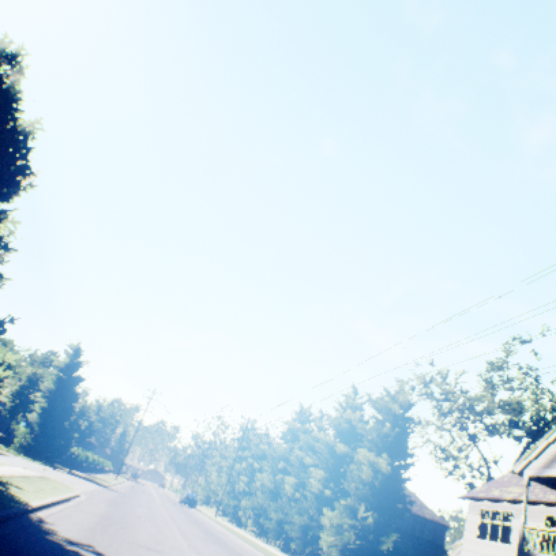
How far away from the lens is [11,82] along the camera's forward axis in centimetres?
1801

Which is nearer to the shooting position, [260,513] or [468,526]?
[468,526]

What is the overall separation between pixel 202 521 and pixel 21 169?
2685 cm

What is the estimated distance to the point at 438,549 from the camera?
50843 mm

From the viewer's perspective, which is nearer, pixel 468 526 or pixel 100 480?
pixel 468 526

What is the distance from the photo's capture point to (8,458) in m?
22.8

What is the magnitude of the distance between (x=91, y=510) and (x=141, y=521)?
2.71m

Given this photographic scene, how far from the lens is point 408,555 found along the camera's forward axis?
19.6 metres

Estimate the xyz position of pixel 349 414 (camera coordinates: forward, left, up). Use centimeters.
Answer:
(2841, -473, -938)

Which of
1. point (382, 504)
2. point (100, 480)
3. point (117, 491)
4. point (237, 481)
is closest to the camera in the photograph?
point (382, 504)

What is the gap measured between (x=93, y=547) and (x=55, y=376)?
99.9 ft

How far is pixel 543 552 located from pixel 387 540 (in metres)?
7.21

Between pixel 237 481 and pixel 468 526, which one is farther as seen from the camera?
pixel 237 481

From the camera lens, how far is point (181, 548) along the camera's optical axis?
12.2m

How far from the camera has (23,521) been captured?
8.09m

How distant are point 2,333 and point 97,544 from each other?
8.51 m

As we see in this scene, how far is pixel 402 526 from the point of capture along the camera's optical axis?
51798 millimetres

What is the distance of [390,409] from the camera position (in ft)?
72.9

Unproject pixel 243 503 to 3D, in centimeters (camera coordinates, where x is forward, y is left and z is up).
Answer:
(3982, 345, -2231)

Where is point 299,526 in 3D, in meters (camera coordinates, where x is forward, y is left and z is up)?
(24.83, -1.27, -15.34)

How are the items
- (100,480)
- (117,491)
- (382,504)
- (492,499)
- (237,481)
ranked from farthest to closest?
1. (237,481)
2. (100,480)
3. (117,491)
4. (492,499)
5. (382,504)

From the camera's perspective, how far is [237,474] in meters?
50.5

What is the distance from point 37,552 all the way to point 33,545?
0.41 metres
